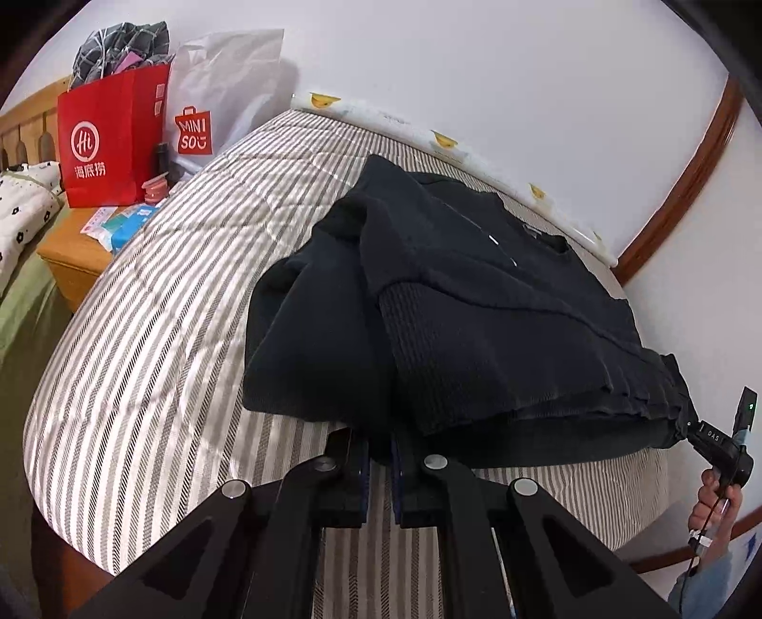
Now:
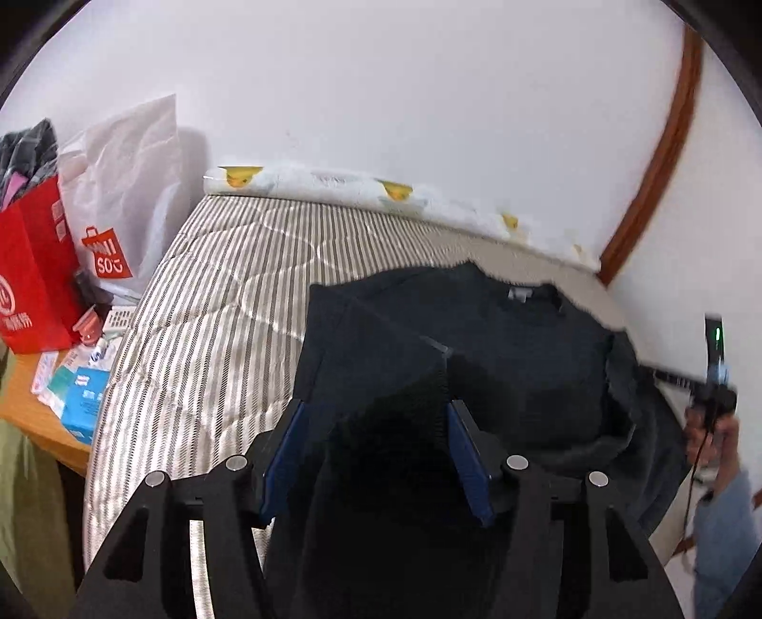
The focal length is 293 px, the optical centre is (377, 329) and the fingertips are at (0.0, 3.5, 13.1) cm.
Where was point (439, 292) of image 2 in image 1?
[463, 195]
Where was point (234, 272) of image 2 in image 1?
[310, 147]
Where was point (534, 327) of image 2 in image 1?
[538, 252]
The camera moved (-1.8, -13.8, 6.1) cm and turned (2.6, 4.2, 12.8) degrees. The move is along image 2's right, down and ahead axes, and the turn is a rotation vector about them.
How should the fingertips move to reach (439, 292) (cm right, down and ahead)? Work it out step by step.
Same point in image 1: (463, 195)
Lens distortion: too large to triangulate
Depth: about 29.9 cm
Right of the camera: about 6.5 cm
Down from the camera: about -3.9 cm
From the fingertips = (right, down, depth) - fingertips = (6.5, -3.9, 29.9) - (0.0, 3.5, 13.1) = (6.5, -7.4, 16.8) cm
Would closing now pinch that exact spot? no
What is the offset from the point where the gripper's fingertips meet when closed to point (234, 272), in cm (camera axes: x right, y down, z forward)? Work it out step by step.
Same point in image 1: (310, 147)
Lens distortion: too large to triangulate
Depth: about 26.1 cm
Right of the camera: about -14.1 cm
Down from the camera: about -5.7 cm
From the fingertips = (right, down, depth) - fingertips = (-14.1, -5.7, 26.1) - (0.0, 3.5, 13.1) = (-14.1, -9.2, 13.0) cm
Would closing now pinch that exact spot? no
